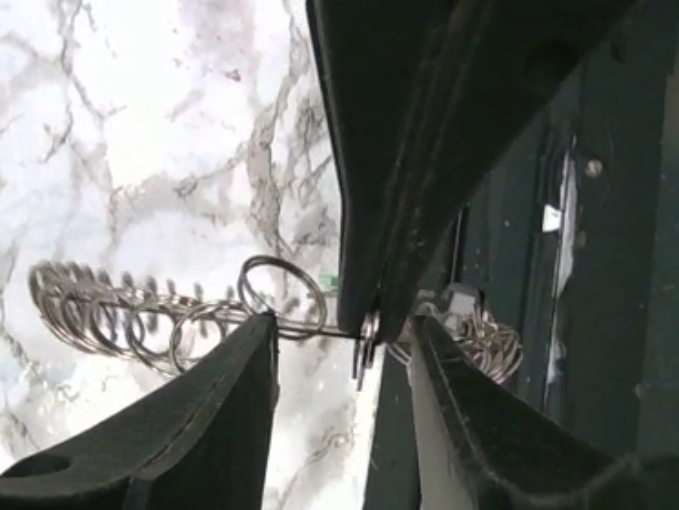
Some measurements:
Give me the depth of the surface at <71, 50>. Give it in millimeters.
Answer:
386
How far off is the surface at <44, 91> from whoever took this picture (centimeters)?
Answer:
38.2
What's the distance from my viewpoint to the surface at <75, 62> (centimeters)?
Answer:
38.6
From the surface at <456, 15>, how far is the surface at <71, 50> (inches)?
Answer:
13.4
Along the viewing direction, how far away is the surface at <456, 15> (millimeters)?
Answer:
95
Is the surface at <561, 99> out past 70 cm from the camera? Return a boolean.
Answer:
False
